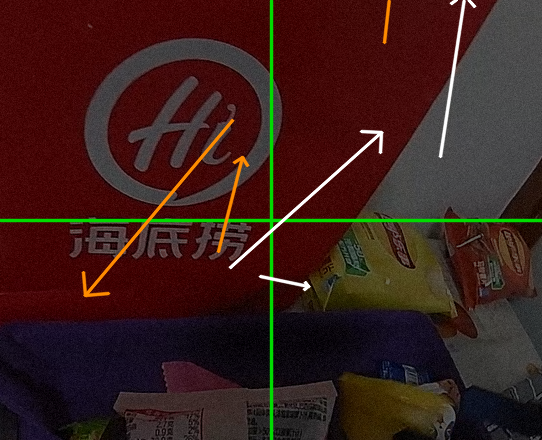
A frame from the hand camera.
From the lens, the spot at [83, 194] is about 6.7 inches away.
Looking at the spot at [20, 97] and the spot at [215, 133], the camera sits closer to the spot at [20, 97].
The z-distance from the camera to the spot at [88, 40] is 4.9 inches.
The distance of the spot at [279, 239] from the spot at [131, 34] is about 5.5 inches.
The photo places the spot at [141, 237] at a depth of 7.9 inches.
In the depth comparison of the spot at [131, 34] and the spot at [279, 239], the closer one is the spot at [131, 34].
